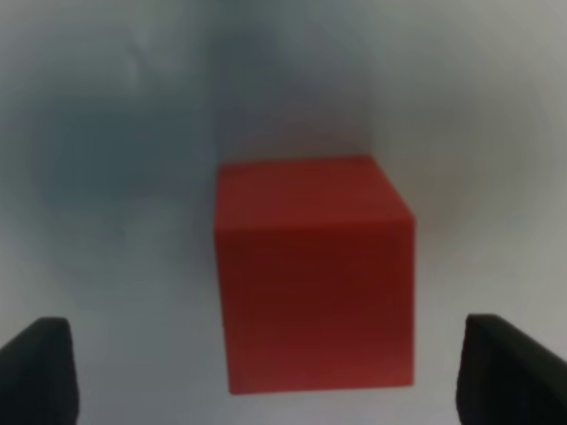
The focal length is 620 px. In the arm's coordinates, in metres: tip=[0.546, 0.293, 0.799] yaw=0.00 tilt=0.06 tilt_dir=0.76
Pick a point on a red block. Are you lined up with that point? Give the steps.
Red block: at (312, 272)
Where the gripper would land: (276, 324)
Offset right in the image ~ 0.007 m
Offset up in the image ~ 0.012 m
Image right, in the arm's axes = (cos(yaw), sin(yaw)) = (cos(0.00), sin(0.00)) = (1.000, 0.000)
Image up, in the arm's axes = (-sin(yaw), cos(yaw)) = (0.000, 1.000)
Move = offset right * image right + offset up * image up = 0.007 * (1.000, 0.000) + 0.012 * (0.000, 1.000) = (0.007, 0.012) m
Target = tip + move = (0.546, 0.293) + (0.007, 0.012) = (0.553, 0.305) m
Length of the move = sqrt(0.007**2 + 0.012**2) = 0.014 m
Lined up (within 0.02 m)? 0.014 < 0.02, so yes
